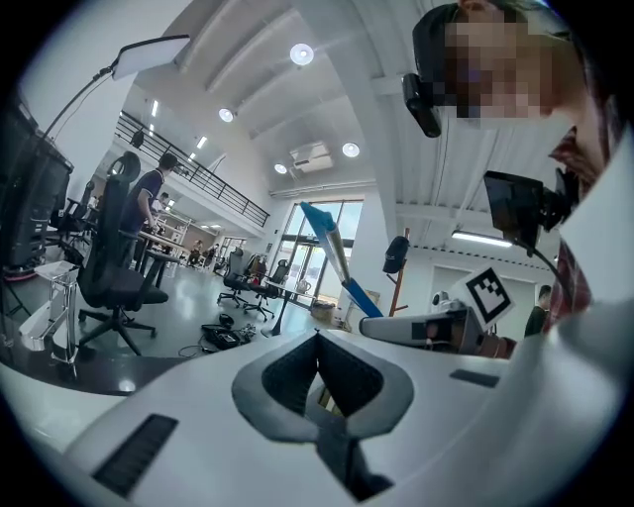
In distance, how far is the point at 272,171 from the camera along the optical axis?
6654mm

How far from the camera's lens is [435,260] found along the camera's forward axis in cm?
340.3

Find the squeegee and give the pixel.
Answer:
(335,256)

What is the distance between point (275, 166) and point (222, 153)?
99.26 inches

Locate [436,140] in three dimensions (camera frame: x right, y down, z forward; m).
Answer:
(1.317, -1.258, 1.131)

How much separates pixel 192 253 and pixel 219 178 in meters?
3.629

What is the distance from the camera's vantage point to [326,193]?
590.0 cm

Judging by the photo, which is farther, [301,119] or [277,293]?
[301,119]

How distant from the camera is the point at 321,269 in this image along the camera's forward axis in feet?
17.342

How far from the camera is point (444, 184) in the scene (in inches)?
63.32

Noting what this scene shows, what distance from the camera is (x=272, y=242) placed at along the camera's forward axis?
20.968 feet

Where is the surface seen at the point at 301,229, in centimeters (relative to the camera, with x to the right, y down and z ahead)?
(-60.6, -108.4, 626.4)

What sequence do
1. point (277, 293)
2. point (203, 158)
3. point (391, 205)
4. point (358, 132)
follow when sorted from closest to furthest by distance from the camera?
point (391, 205)
point (277, 293)
point (358, 132)
point (203, 158)

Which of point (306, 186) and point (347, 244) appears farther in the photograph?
point (306, 186)

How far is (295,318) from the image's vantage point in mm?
3470

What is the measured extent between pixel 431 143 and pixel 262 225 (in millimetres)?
6796

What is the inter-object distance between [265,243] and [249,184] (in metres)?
2.833

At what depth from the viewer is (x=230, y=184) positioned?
550.7cm
